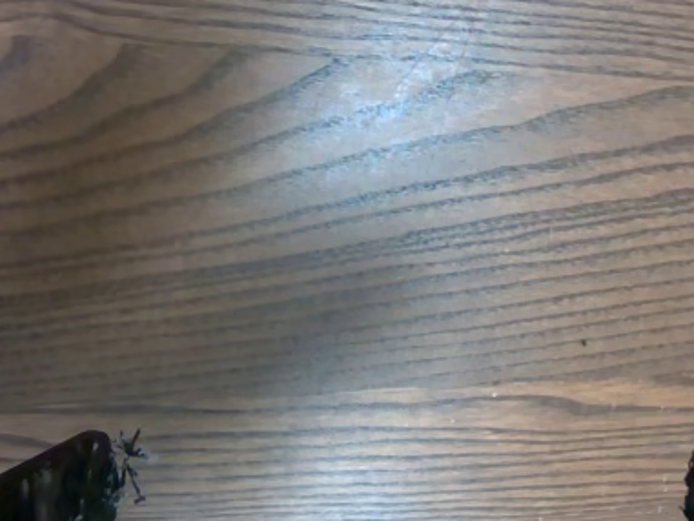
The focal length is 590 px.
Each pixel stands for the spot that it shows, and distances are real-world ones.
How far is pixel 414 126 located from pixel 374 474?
134 mm

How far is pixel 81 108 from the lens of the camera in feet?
0.635

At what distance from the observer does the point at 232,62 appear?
195mm

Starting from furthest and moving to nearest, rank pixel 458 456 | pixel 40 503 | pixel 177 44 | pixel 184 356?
pixel 458 456 → pixel 184 356 → pixel 177 44 → pixel 40 503

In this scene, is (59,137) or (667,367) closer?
(59,137)

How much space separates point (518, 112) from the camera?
0.686 ft

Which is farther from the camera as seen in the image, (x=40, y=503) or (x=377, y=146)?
(x=377, y=146)

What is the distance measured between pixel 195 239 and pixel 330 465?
99mm

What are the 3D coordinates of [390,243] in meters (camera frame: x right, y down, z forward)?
(0.016, -0.006, 0.214)

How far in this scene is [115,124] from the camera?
0.196 metres

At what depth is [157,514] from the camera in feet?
0.739

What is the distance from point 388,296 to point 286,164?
0.059 meters

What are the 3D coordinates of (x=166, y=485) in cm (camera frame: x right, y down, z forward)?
(-6.5, 8.2, 22.3)

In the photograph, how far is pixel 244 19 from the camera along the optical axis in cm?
19.3

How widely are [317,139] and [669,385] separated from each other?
0.590 feet

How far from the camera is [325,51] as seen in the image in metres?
0.198

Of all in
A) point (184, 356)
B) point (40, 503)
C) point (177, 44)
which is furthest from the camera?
point (184, 356)

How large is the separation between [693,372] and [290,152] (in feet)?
0.631

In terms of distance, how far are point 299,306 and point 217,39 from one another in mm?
93

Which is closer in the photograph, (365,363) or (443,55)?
(443,55)

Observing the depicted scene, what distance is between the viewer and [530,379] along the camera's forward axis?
0.232 meters

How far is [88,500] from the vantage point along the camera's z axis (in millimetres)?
91

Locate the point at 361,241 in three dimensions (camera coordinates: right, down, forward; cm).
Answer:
(0.6, -0.7, 21.2)
